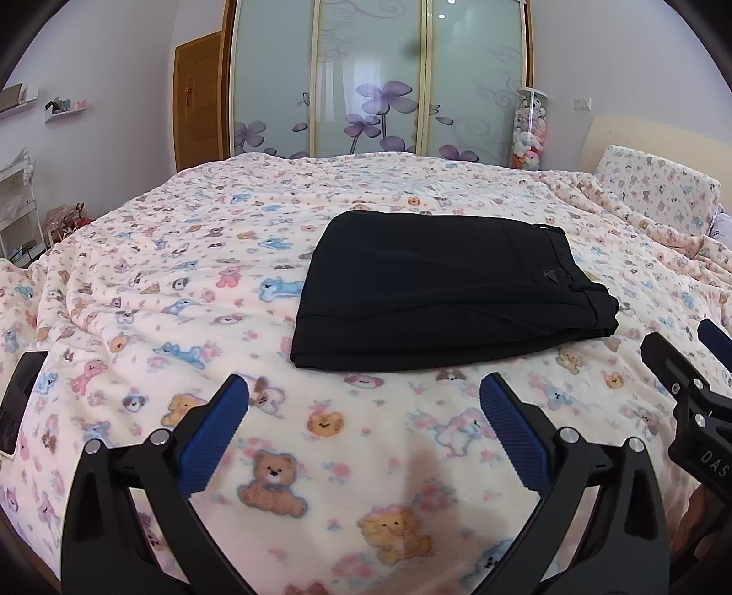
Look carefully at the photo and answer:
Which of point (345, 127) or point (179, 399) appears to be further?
point (345, 127)

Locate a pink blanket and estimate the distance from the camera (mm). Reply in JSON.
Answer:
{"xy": [183, 284], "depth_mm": 274}

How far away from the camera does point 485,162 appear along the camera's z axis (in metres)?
1.95

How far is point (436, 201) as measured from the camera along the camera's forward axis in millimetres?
528

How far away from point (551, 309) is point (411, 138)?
211.5 centimetres

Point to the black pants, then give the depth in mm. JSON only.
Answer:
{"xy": [439, 289], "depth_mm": 226}

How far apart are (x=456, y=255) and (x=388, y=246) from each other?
7.2 cm

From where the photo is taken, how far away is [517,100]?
5.128ft

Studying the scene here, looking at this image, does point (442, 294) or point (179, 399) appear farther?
point (442, 294)

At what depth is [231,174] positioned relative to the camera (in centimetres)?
76.4

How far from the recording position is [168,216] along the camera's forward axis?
482 millimetres

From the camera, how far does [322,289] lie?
0.25 m

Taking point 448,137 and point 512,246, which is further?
point 448,137

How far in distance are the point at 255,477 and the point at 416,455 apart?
84 millimetres

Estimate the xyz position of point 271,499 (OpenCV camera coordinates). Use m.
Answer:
(-0.044, 0.095, 0.103)

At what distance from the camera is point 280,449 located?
0.424ft

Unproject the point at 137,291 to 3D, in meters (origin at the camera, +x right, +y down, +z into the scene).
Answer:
(-0.291, -0.010, 0.271)

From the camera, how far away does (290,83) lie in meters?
1.66

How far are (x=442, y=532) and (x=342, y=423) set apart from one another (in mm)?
83
